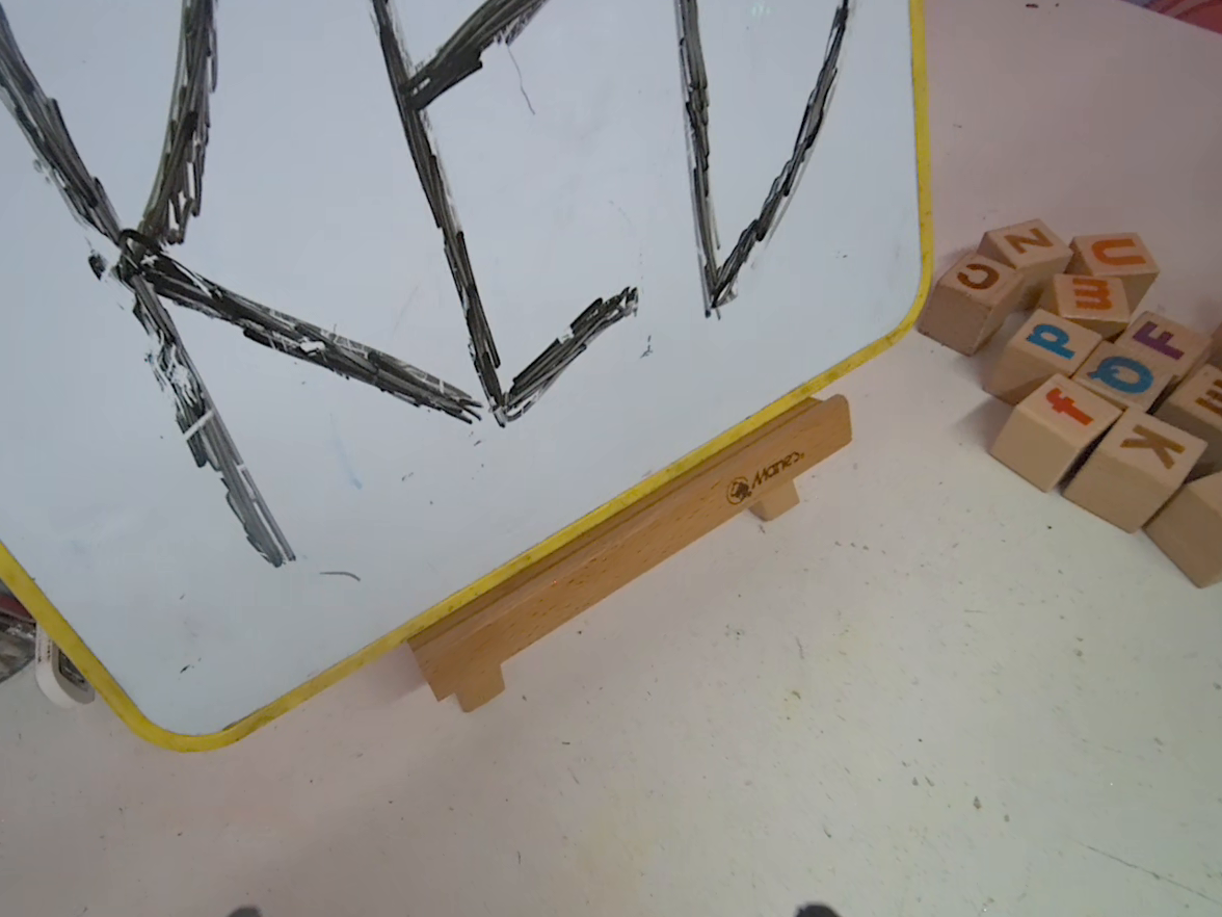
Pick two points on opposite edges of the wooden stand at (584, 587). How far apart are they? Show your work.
Physical span ≈ 18.7 cm
Endpoints: (428, 683), (851, 425)
Span in pixels = √((851 − 428)² + (683 − 425)²) = 495 px
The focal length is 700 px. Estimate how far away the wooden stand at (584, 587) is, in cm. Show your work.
Depth = focal length × physical span ÷ span in pixels = 700 × 18.7 ÷ 495 = 26.4 cm
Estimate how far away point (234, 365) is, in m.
0.196
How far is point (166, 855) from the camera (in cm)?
26.8
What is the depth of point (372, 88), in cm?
18.7
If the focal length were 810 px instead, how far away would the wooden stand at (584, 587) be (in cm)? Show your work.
Depth = focal length × physical span ÷ span in pixels = 810 × 18.7 ÷ 495 = 30.6 cm
